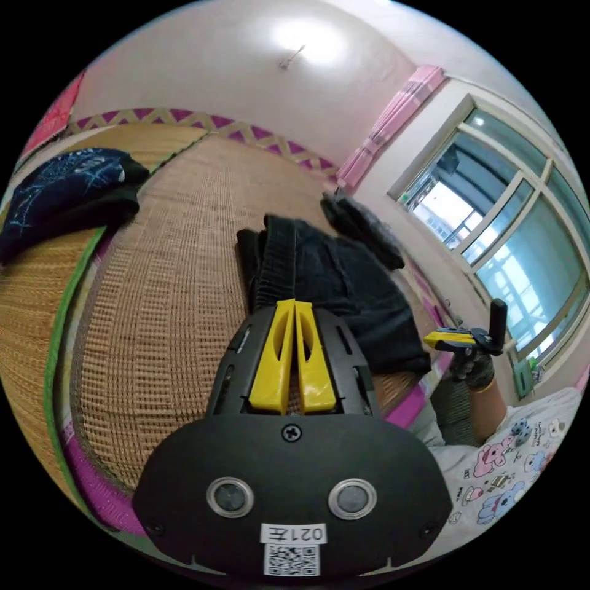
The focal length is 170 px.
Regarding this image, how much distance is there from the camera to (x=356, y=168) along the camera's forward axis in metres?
1.549

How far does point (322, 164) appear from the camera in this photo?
67.23 inches

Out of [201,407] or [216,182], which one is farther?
[216,182]

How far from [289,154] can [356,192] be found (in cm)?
88.7

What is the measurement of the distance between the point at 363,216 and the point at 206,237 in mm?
538

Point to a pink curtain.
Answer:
(393, 117)

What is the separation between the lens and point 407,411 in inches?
10.35

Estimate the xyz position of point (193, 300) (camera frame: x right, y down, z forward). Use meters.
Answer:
(-0.133, 0.000, 0.194)

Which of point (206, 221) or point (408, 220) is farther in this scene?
point (408, 220)

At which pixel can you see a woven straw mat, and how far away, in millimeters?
(166,295), 176 millimeters

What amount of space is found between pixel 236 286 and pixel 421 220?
5.626 feet

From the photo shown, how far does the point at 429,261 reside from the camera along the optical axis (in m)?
1.203

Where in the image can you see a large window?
[516,239]

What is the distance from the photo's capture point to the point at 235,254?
0.907 feet

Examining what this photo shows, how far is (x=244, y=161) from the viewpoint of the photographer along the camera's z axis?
25.84 inches

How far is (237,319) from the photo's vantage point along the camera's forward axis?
21.3 centimetres

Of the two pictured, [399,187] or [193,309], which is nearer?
[193,309]

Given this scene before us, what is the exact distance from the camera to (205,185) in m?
0.361

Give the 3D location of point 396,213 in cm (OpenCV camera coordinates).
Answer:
(95.2, -84.6, 140.3)

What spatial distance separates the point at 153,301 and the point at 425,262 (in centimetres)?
169.1
